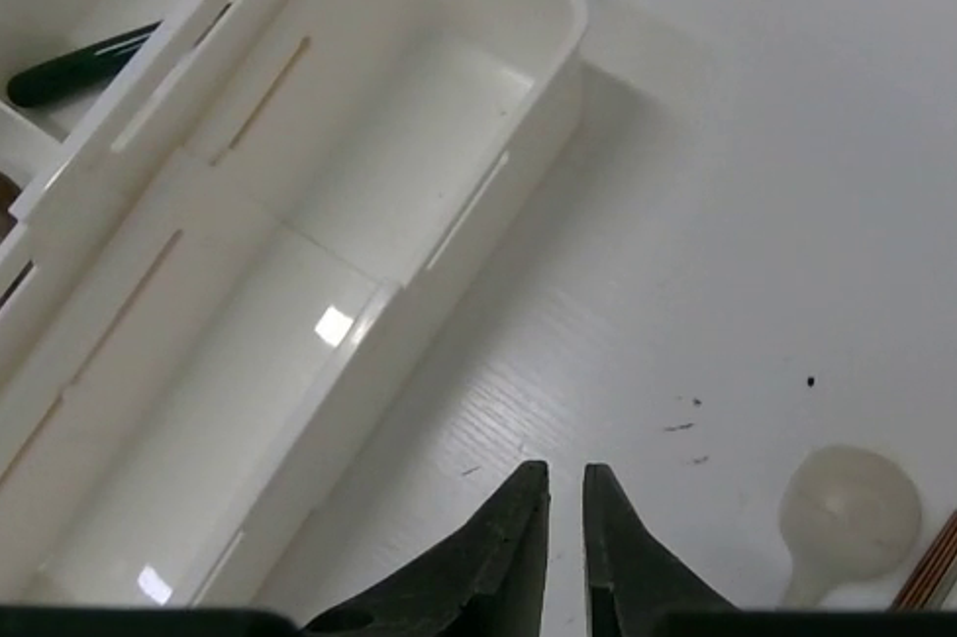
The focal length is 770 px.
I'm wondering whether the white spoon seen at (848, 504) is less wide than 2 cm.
No.
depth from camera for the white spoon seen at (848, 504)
Depth: 0.256 m.
